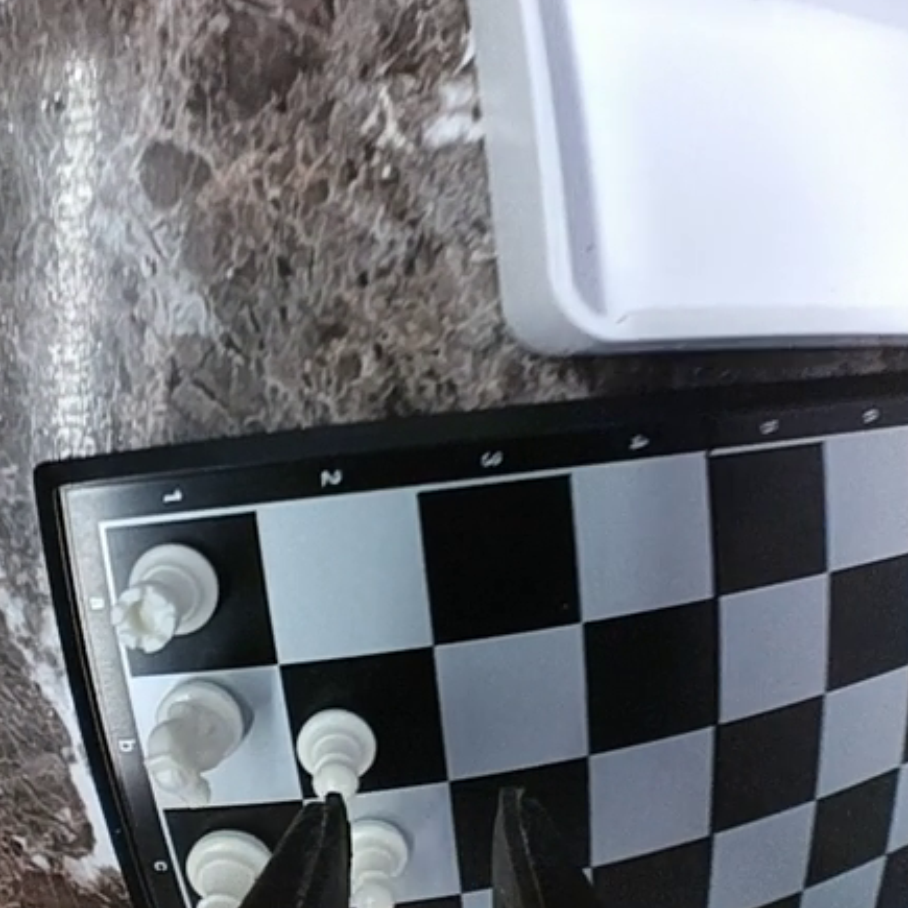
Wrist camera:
Q1. Tell me how far the end effector's fingertips are from the board seen at (733, 623). Answer in cm. Roughly is fine. Answer in a sentence.
A1. The straight-line distance between the gripper tips and the board seen at (733, 623) is 9 centimeters.

Q2. Horizontal alignment with the white pawn seen at (335, 748) requires moving which way, left or right? Answer in a sentence.
A2. In this image, the white pawn seen at (335, 748) sits on the gripper's left.

Q3. Is the gripper going to be short of the white pawn seen at (335, 748) even after moving 6.5 centimeters in the direction it points? Write 1 for yes and 0 for no.
A3. 0

